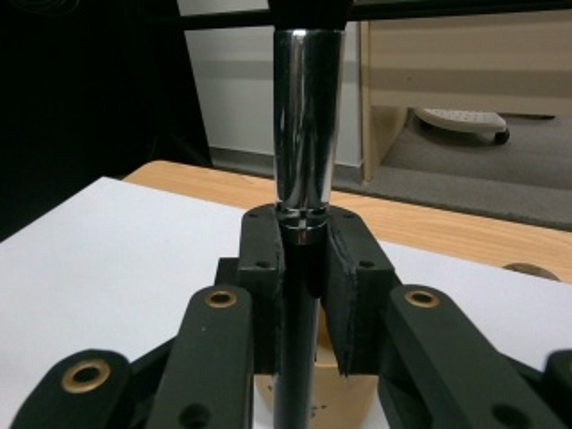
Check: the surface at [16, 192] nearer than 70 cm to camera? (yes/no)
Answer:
No.
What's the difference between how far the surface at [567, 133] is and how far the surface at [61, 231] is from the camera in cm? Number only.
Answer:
128.1
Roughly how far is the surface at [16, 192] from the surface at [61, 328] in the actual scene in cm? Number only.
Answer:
94.0
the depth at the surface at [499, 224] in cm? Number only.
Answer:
41.4
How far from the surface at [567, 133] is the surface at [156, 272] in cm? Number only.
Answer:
196.4
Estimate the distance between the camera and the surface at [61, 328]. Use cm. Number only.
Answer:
33.7
